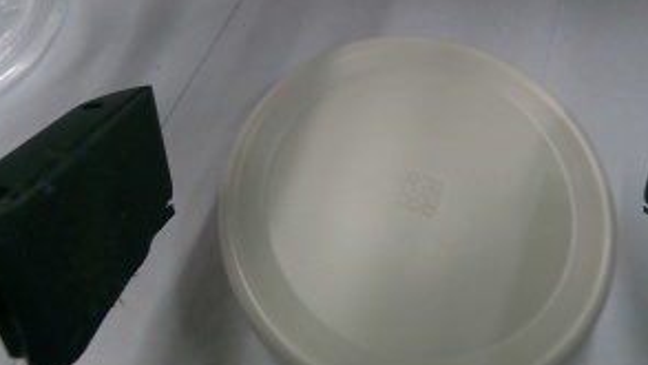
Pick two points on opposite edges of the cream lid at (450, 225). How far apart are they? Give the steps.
Physical size ≈ 8.0 cm
Edges: (220, 225), (613, 225)
Apparent size = 613 - 220 = 393 px
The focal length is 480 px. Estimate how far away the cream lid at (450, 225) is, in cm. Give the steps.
Depth = focal length * physical size / apparent size = 480 * 8.0 / 393 = 9.8 cm
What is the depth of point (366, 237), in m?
0.10
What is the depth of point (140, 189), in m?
0.07
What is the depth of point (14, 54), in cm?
13.1
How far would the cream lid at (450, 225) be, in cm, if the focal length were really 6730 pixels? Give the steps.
Depth = focal length * physical size / apparent size = 6730 * 8.0 / 393 = 137.0 cm
